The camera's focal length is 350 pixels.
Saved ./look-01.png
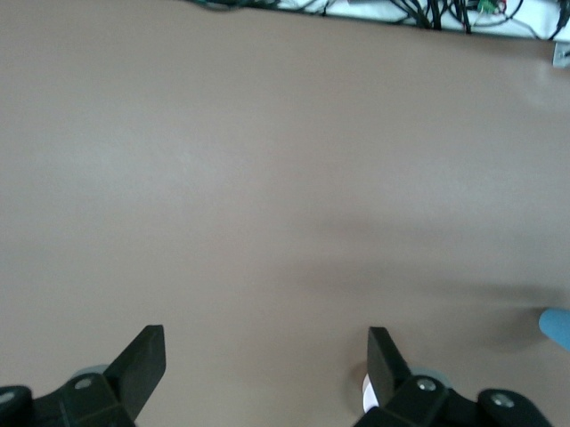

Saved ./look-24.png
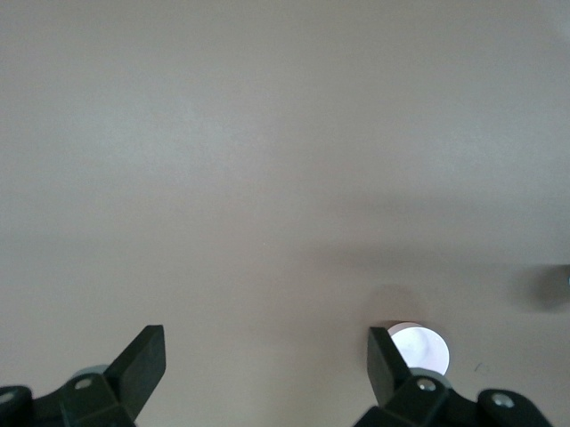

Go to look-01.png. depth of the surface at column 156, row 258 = 0.608 m
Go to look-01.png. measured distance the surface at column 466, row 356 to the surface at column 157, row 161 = 0.669 m
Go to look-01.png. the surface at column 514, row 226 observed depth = 0.636 m
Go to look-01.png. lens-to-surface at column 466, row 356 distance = 0.646 m
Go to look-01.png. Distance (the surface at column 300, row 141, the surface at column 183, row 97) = 0.215 m
